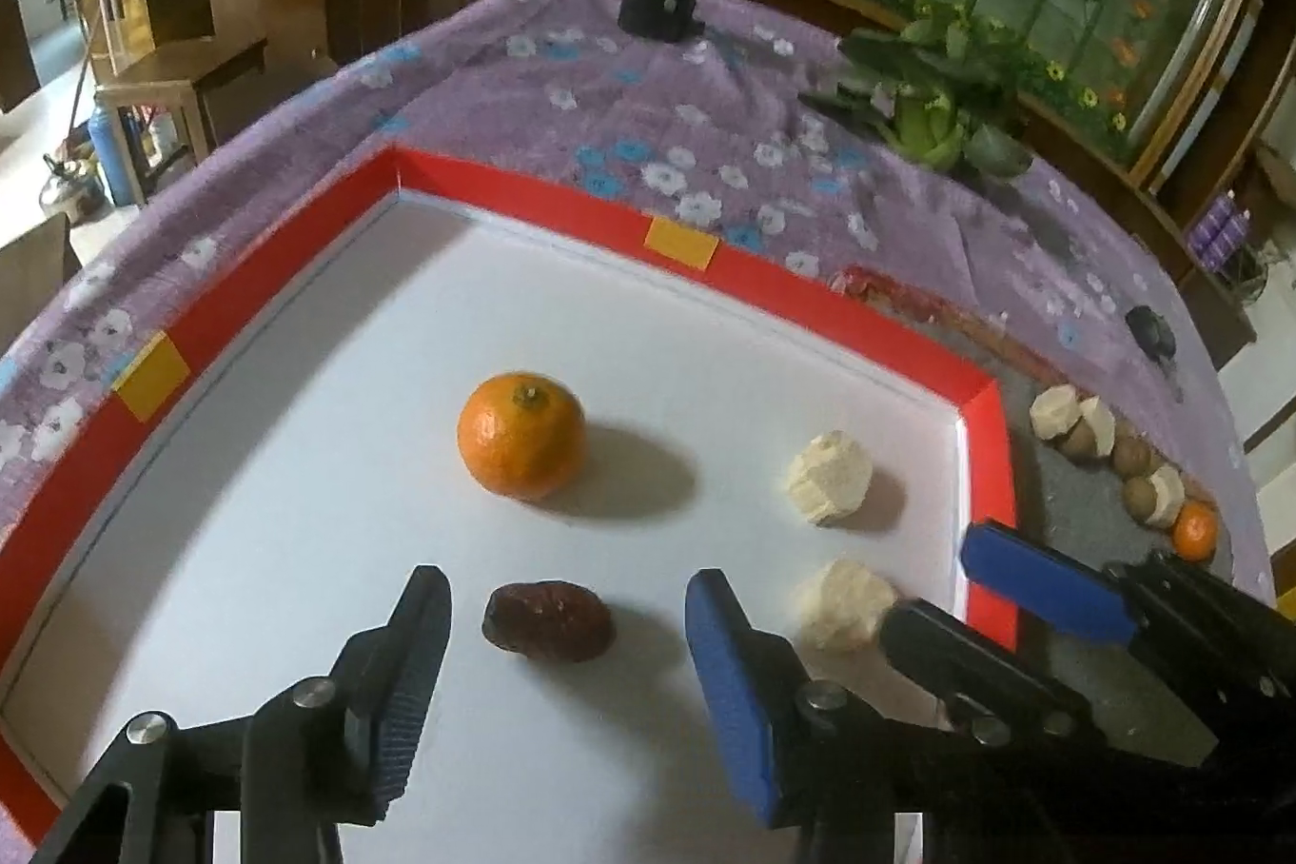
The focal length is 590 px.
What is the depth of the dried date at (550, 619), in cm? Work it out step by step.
Actual size ~ 1.9 cm
Opposite edges: (542, 661), (559, 580)
Apparent size = sqrt((559 - 542)**2 + (661 - 580)**2) = 83 px
Depth = focal length * actual size / apparent size = 590 * 1.9 / 83 = 13.5 cm
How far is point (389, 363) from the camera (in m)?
0.182
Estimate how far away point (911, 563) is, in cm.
16.3
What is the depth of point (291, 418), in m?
0.167
